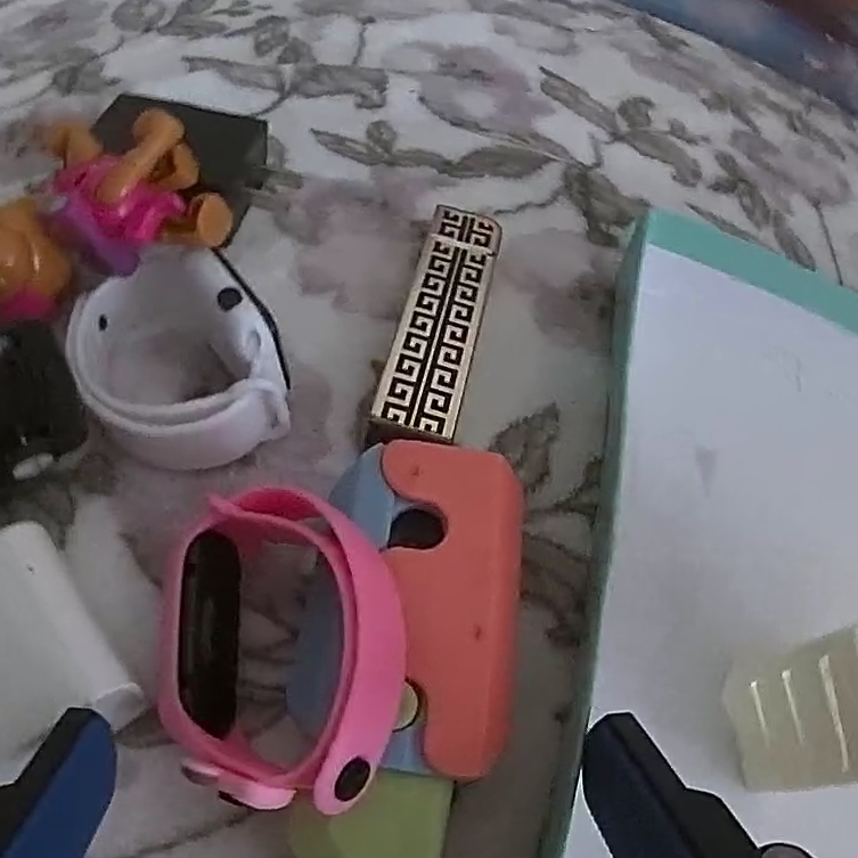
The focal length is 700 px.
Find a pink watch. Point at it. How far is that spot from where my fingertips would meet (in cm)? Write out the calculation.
Where the fingertips would meet: at (347, 717), depth ≈ 12.9 cm
Pink watch: at (199, 696), depth ≈ 13.2 cm
Forward = object depth − fingertip depth = 13.2 − 12.9 = 0.3 cm
Right of the fingertips ≈ -2.9 cm
Down from the fingertips ≈ -0.3 cm
Distance = √(forward² + right² + down²) = √(0.3² + (-2.9)² + (-0.3)²) = 2.9 cm
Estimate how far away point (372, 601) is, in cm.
11.9
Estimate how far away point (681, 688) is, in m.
0.148
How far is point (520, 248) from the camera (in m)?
0.202
